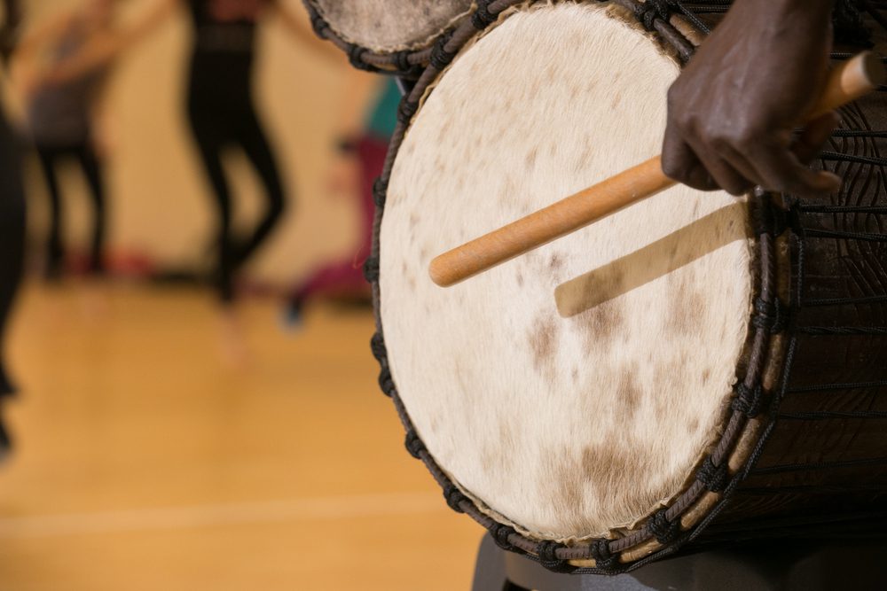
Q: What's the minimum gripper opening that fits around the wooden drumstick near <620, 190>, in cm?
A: Just about 2.2 cm.
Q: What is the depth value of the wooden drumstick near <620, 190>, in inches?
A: I'd say 49.9 in.
